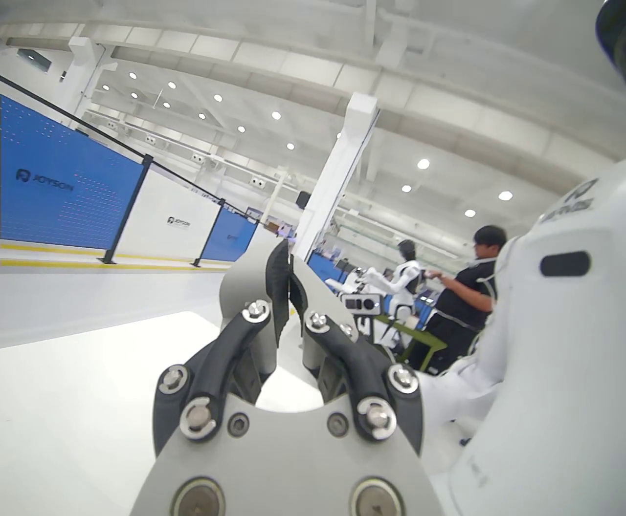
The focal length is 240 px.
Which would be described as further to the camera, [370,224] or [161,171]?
[370,224]

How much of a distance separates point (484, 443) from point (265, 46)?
562.1cm

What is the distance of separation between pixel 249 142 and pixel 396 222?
4804 mm

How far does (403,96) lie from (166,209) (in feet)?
12.17

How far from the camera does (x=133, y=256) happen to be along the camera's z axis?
2629mm

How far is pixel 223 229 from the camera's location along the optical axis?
3.95m

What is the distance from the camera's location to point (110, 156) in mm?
1947

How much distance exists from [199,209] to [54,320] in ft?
7.46

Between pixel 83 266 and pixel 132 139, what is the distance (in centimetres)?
704.2

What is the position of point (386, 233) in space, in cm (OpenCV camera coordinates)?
(254.9, -76.5, 659.5)

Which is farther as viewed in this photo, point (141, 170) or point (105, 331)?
point (141, 170)

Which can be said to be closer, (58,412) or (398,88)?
(58,412)

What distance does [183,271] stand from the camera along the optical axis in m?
3.09

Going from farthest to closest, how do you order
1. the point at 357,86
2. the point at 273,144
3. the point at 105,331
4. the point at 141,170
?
the point at 273,144, the point at 357,86, the point at 141,170, the point at 105,331

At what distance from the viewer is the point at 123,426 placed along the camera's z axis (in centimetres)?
35.3

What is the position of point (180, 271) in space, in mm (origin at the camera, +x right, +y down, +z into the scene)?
(-1538, 142, 3089)

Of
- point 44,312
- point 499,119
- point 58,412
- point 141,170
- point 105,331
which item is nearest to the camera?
point 58,412

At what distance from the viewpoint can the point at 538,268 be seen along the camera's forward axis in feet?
0.81

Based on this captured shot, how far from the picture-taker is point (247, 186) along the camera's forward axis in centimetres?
677.8

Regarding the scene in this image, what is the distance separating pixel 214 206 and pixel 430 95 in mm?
3583

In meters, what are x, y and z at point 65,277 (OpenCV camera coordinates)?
(-1.734, 0.128, 1.659)

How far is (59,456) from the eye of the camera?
0.27 metres

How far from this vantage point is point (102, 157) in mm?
1886
